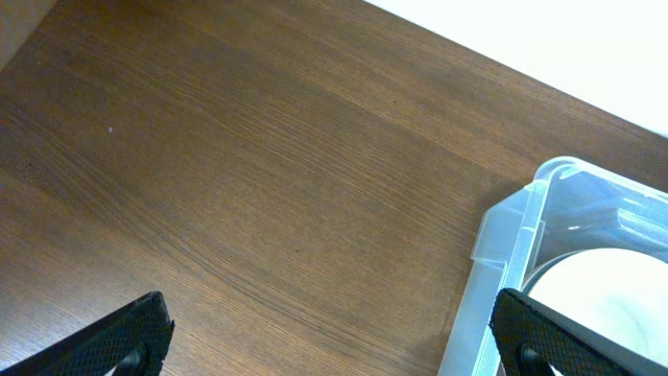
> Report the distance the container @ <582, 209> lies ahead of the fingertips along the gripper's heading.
23.9 centimetres
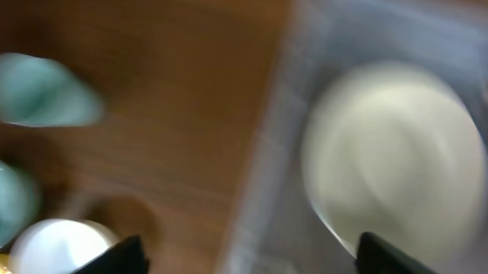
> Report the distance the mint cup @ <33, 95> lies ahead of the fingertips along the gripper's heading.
27.6 centimetres
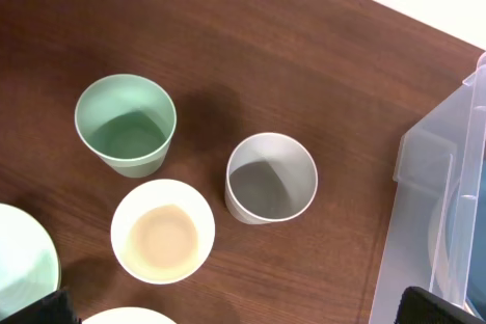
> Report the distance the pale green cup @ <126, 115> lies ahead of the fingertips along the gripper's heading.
25.2 centimetres
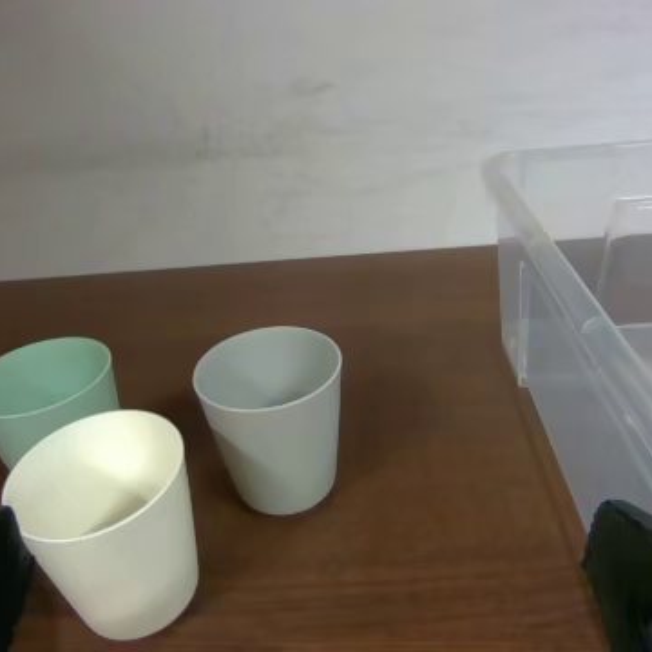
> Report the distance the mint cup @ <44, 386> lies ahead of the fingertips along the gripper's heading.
23.3 centimetres
